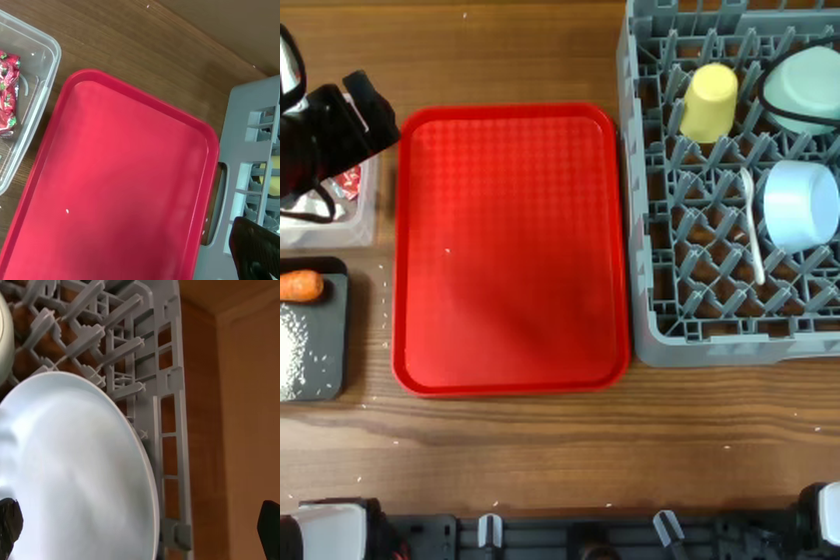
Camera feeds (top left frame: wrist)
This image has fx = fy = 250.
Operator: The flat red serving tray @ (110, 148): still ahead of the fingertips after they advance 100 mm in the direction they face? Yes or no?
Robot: Yes.
